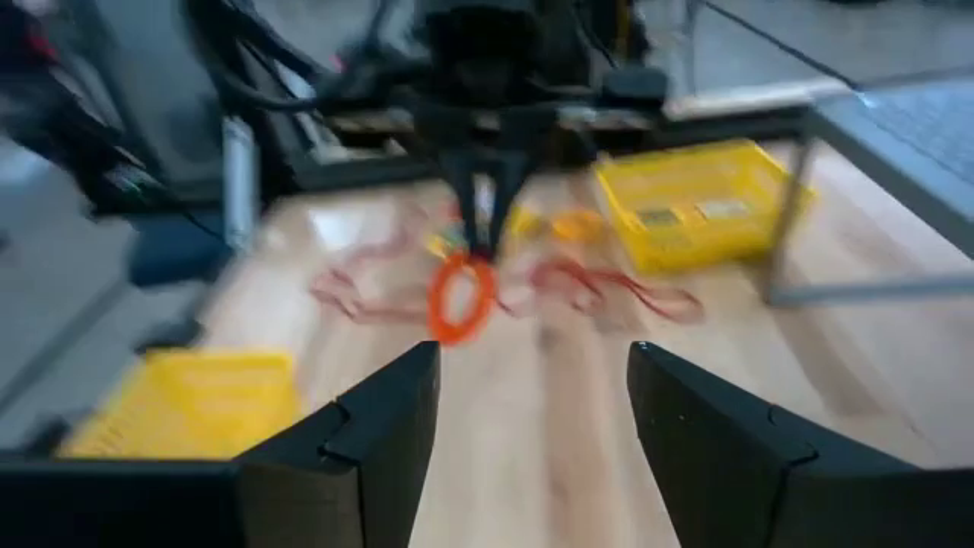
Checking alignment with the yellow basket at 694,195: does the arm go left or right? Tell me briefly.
Right, judging by the image.

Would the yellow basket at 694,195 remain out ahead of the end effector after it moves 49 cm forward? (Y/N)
N

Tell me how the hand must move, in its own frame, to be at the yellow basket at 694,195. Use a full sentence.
Move the gripper 19.5 cm to the right, 4.2 cm down and 39.1 cm forward.

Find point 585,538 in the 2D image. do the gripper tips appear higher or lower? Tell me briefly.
The gripper tips are higher in the 2D image.

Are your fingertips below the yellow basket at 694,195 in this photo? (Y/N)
Y.

